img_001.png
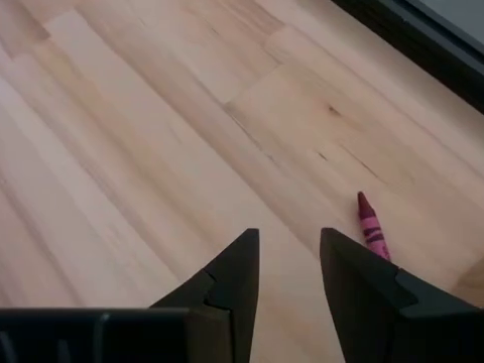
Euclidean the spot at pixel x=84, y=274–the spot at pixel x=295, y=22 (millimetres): 191
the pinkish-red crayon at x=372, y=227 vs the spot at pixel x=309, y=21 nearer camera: pinkish-red crayon at x=372, y=227
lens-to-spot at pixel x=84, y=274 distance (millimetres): 156
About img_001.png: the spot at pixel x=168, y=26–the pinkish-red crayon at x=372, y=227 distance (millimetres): 174
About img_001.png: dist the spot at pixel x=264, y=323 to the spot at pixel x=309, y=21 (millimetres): 185
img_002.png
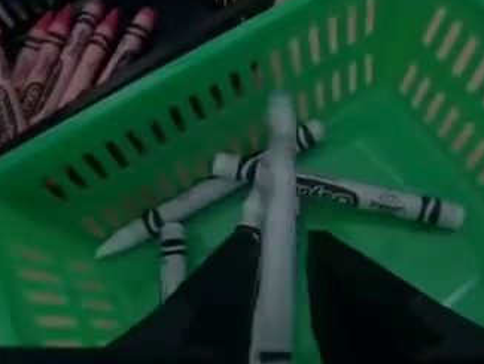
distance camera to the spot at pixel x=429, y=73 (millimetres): 158
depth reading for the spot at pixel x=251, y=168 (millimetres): 165
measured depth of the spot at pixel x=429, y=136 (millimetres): 171
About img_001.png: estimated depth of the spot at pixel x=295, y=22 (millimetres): 213
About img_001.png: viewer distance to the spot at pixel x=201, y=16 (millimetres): 216
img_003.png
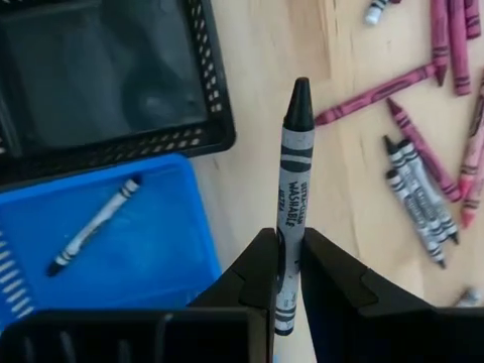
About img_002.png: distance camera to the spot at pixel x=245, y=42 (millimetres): 137
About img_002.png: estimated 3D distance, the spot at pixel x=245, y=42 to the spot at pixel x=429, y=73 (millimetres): 65
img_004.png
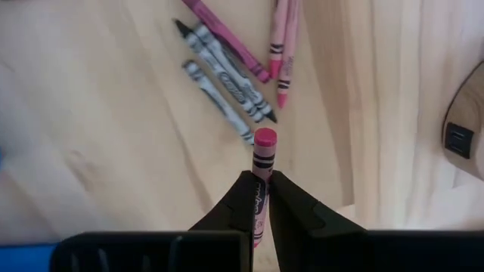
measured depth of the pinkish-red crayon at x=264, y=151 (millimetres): 94
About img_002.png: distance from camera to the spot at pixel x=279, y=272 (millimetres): 131
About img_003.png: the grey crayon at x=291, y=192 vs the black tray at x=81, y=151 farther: black tray
